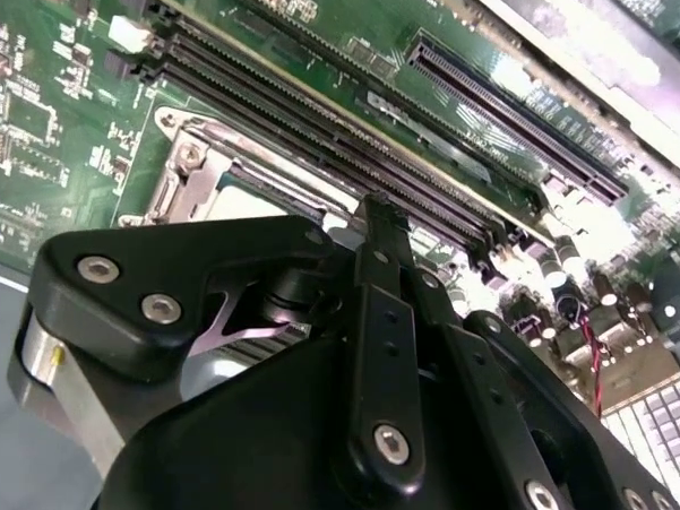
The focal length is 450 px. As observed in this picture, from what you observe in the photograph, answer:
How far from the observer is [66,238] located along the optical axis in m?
0.075

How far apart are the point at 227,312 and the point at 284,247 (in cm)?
1.9

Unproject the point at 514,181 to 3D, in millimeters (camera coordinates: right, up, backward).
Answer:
(61, 26, -157)

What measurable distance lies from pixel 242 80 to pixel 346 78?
0.117 ft

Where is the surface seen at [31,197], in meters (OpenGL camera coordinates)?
(-0.131, 0.024, -0.189)

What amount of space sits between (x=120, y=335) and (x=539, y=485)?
6.6cm

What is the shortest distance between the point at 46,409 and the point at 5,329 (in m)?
0.156

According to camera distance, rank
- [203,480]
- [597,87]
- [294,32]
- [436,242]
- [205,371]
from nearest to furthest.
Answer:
[203,480]
[597,87]
[294,32]
[436,242]
[205,371]

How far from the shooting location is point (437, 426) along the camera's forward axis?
0.260 ft

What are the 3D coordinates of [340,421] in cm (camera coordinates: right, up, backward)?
(0.0, -2.5, -6.7)

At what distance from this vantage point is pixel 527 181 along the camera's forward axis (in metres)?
0.161

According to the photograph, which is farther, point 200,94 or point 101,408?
point 200,94

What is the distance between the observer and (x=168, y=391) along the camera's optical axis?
0.072 meters

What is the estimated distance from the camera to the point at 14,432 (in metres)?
0.224

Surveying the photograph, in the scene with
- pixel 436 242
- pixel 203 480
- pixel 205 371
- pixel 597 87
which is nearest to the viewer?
pixel 203 480

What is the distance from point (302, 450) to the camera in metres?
0.064

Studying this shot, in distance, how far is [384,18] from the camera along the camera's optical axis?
133 millimetres

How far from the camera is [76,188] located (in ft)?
0.603

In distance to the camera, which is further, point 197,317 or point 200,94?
point 200,94

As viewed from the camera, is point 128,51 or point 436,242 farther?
point 436,242

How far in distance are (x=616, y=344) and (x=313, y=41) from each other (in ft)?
0.567

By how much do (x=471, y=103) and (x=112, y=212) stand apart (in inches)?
5.87

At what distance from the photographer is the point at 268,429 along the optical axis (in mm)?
64
